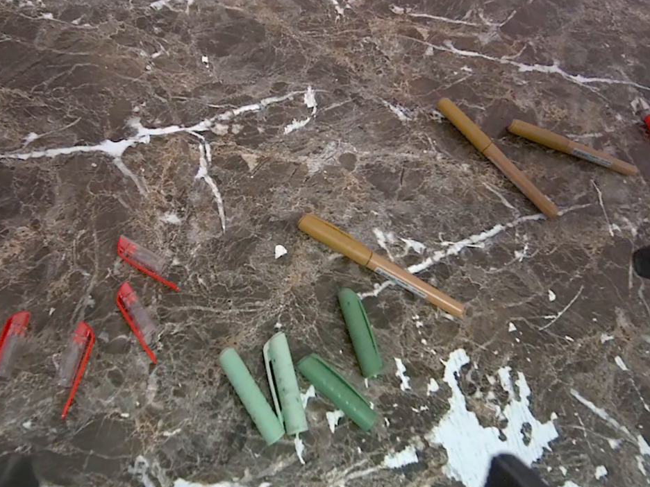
Input: What's the z-distance of the surface at [144, 32] from the camera?
Output: 374 millimetres
Input: i need the depth for the surface at [514, 442]
Output: 357 millimetres
Input: How far does the camera sit from the surface at [426, 482]?
Output: 324 millimetres
Input: Is it the case that the surface at [370, 236] lies farther from the camera than the surface at [250, 310]? Write 1 for yes and 0 for no.
Output: 1
Input: Depth estimate for the surface at [51, 22], please.
Output: 346 millimetres
Input: Could you work out the distance between the surface at [250, 310] and the surface at [144, 32]?
Output: 243 millimetres
Input: Check whether the distance from the camera to the surface at [223, 465] is below 200 millimetres. Write 1 for yes and 0 for no.
Output: 0
